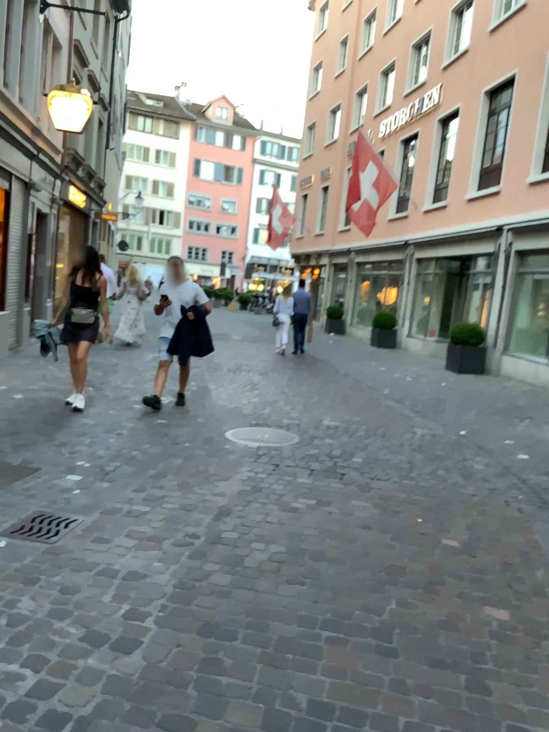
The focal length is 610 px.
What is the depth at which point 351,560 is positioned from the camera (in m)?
3.17

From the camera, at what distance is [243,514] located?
3688mm

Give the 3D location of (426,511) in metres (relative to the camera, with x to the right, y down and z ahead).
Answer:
(1.01, 1.02, 4.05)

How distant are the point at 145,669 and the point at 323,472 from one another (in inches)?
113

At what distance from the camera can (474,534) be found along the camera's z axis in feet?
12.2

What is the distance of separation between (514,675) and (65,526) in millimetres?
2258

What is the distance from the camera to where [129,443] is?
499cm

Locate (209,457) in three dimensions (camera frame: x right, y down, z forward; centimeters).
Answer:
(-52, 79, 489)

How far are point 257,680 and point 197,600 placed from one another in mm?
565

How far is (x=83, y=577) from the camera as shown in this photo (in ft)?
8.92

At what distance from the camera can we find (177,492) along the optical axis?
3992mm

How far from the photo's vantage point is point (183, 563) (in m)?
2.94

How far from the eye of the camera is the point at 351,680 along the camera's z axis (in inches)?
85.5

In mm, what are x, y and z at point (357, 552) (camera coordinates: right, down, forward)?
(449, 1038, 3285)

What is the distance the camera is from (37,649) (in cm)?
217

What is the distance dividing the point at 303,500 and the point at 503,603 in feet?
4.88
